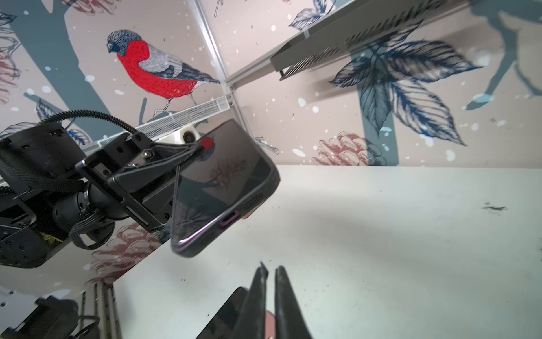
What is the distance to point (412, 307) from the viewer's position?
266 mm

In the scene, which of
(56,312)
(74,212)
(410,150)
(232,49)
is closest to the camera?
(74,212)

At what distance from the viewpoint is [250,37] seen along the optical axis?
2.365ft

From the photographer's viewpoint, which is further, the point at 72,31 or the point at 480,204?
the point at 72,31

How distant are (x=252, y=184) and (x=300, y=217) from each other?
1.454 feet

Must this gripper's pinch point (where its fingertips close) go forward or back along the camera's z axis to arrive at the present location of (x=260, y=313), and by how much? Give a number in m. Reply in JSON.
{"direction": "back", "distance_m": 0.028}

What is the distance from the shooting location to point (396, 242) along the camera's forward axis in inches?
14.11

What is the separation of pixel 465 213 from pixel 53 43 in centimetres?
108.2

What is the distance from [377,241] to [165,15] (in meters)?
0.981

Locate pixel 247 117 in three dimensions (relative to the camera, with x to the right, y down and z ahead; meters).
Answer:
(-0.110, -0.228, 0.939)

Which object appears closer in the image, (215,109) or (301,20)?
(301,20)

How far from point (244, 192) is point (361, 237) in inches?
14.84

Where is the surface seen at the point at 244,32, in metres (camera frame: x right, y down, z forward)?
(-0.099, -0.481, 0.728)

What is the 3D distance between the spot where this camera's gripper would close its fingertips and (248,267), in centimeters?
38.5

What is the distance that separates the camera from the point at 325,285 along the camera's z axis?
33.7 cm

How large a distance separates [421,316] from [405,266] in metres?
0.073

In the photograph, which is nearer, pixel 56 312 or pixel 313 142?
pixel 56 312

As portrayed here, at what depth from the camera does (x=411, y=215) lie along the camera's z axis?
398 millimetres

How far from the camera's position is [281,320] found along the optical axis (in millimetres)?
63

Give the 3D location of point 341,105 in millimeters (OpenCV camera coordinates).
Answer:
(232, -184, 618)

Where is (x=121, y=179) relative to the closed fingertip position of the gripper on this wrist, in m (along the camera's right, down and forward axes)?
(-0.140, -0.039, 0.087)

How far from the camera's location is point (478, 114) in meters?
0.423

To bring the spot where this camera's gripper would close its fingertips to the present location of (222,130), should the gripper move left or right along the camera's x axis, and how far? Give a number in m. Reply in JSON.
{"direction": "left", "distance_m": 0.050}

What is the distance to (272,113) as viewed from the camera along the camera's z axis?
831 mm

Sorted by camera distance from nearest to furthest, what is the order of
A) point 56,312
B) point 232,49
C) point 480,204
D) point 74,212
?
point 74,212 < point 56,312 < point 480,204 < point 232,49

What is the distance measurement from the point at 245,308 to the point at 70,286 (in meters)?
0.827

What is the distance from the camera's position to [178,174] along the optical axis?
17.5 centimetres
